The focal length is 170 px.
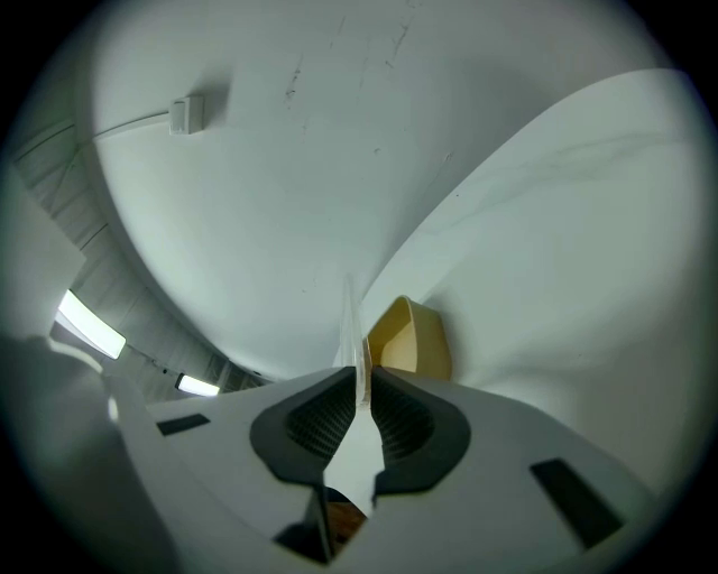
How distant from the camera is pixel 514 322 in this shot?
4.01 inches

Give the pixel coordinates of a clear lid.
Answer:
[352,325]

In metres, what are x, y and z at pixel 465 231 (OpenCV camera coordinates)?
(0.128, -0.067, 0.185)

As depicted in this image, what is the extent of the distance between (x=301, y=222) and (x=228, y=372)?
14.455 feet

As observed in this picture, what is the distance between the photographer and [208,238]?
459 millimetres

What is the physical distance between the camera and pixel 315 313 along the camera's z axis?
2.341 feet

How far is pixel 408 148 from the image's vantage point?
9.72 inches

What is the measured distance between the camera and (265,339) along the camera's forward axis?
1.078 m

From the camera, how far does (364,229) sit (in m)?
0.387

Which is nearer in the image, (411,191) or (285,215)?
(411,191)

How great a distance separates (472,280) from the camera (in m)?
0.156

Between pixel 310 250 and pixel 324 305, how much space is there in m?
0.265

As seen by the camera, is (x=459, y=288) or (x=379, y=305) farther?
(x=379, y=305)

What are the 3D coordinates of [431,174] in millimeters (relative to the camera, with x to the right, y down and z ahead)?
(132, -211, 274)

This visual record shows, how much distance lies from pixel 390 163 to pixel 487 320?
0.300 metres

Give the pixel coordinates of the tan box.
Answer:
(413,343)

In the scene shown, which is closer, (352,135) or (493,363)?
(493,363)

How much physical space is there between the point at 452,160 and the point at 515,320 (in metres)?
0.298

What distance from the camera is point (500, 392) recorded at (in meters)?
0.092
